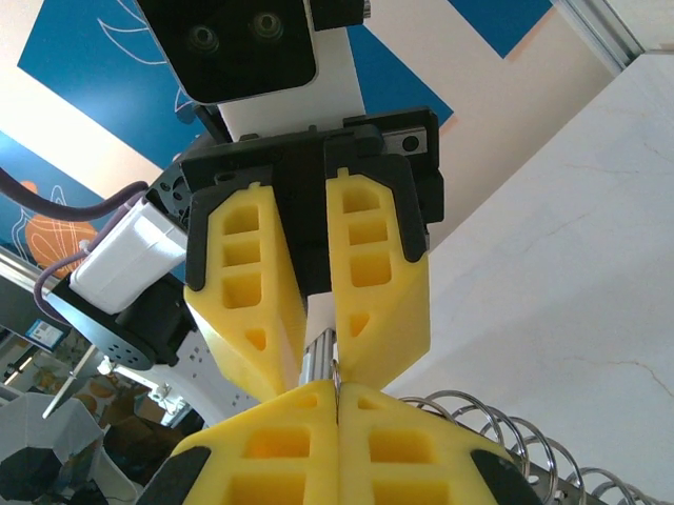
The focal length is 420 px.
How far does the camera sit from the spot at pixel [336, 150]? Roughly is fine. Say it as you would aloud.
fourteen centimetres
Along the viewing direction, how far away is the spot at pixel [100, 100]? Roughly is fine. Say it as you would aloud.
seventy-one centimetres
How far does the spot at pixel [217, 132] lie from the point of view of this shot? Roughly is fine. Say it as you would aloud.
twenty-three centimetres
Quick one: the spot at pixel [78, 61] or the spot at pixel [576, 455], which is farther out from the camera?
the spot at pixel [78, 61]
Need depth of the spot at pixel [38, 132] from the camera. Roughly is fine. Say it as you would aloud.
seventy-four centimetres
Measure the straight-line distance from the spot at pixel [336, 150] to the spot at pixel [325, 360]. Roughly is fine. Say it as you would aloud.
seventy-four centimetres
